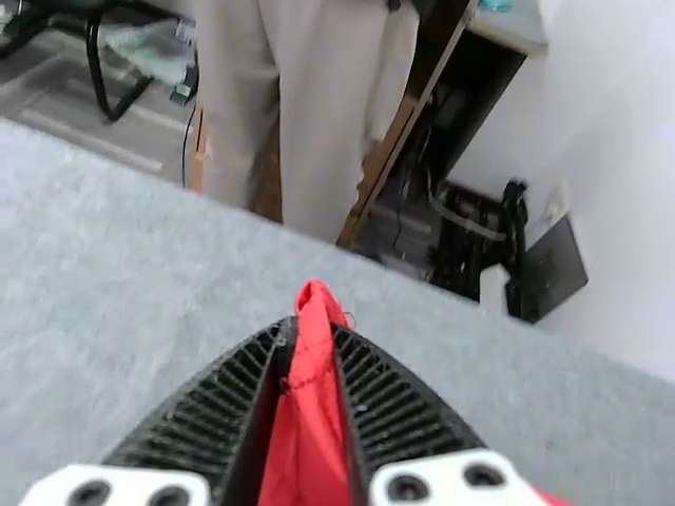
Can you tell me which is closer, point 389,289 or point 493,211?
point 389,289

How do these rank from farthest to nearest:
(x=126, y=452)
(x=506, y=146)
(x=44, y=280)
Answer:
(x=506, y=146) → (x=44, y=280) → (x=126, y=452)

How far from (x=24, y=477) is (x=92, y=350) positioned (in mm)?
107

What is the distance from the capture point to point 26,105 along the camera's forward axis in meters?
1.47

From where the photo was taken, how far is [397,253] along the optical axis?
1.42 m

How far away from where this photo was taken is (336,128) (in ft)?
2.44

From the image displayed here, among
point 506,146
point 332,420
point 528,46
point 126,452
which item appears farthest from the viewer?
point 506,146

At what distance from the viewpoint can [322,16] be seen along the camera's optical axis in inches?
24.38

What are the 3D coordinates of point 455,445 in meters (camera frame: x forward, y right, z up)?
(0.084, 0.023, -0.035)

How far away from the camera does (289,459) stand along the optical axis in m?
0.12

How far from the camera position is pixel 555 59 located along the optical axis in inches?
47.84

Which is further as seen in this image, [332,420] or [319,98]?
[319,98]

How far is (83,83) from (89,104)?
0.393ft

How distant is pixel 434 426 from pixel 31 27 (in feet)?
6.33

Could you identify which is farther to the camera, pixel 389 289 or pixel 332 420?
pixel 389 289

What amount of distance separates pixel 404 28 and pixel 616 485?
0.58 metres

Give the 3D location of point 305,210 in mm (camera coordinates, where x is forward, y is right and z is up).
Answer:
(899, -37, 69)

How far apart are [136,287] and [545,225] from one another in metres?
1.07

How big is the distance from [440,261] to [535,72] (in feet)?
1.83

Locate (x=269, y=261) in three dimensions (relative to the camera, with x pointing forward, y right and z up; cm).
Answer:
(52.9, -6.1, -1.6)

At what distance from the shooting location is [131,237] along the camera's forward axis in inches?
19.89

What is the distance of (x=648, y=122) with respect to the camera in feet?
3.06

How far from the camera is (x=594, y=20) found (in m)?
1.10
